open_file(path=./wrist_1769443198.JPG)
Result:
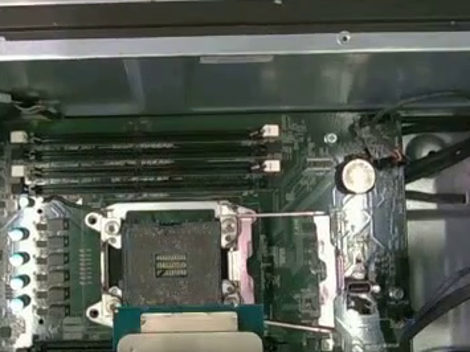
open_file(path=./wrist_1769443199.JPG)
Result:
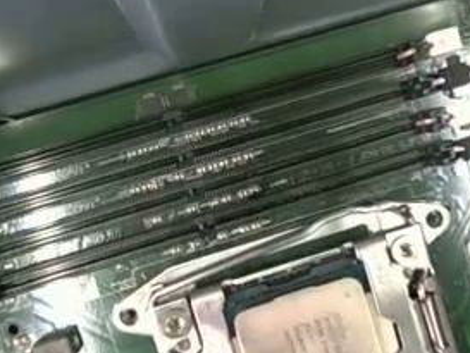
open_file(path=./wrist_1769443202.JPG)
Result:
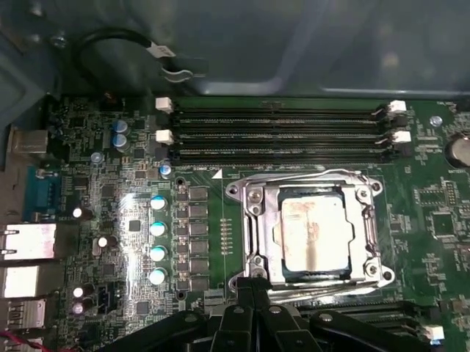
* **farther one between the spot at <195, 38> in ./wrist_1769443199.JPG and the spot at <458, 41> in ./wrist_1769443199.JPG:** spot at <458, 41> in ./wrist_1769443199.JPG
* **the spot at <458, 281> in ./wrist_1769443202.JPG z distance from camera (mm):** 185
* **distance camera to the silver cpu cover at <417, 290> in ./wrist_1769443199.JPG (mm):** 198
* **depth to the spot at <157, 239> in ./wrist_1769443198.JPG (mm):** 310
